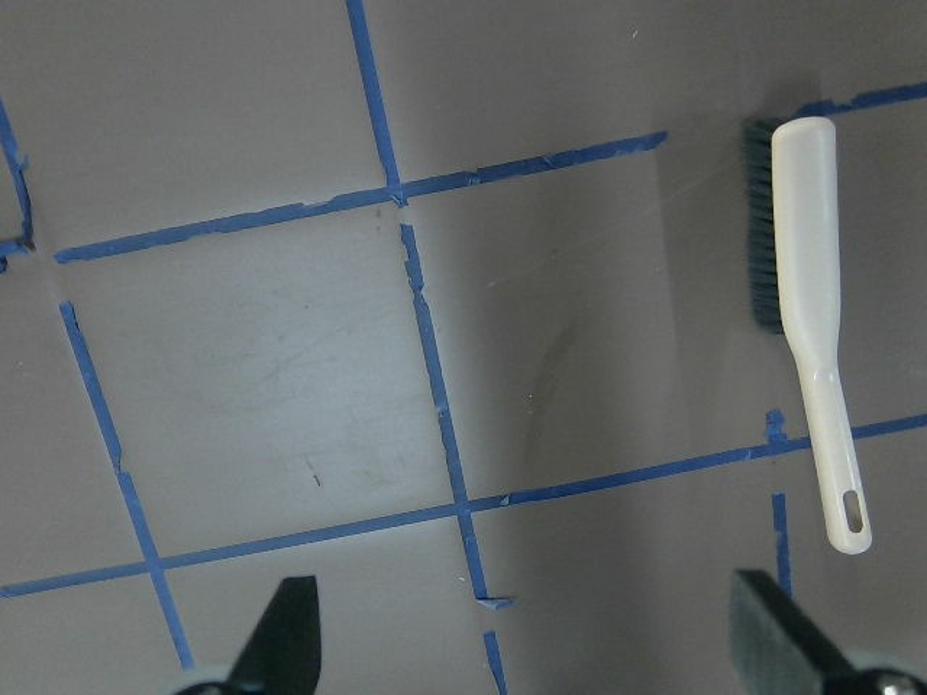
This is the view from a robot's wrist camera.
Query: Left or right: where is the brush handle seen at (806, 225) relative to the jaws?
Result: Right
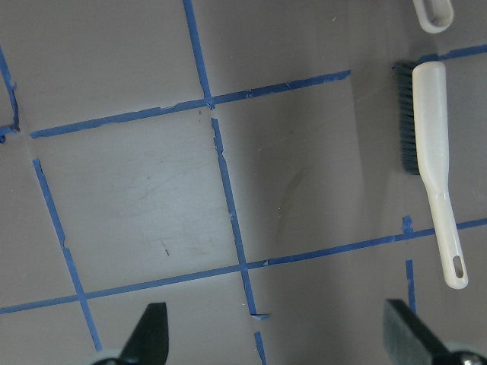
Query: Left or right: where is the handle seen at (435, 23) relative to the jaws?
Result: Right
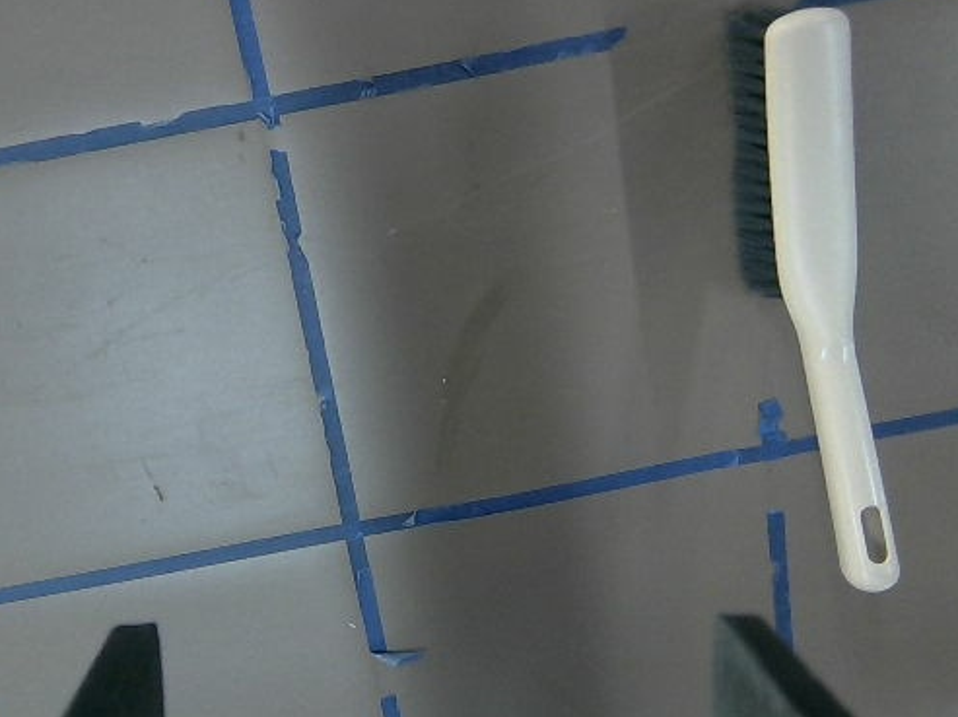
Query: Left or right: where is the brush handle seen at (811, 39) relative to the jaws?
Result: Right
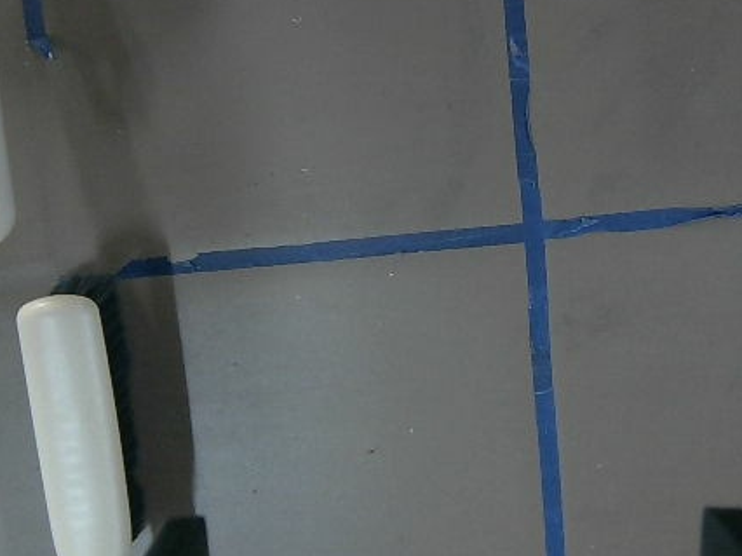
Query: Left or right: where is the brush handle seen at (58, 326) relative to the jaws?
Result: Left
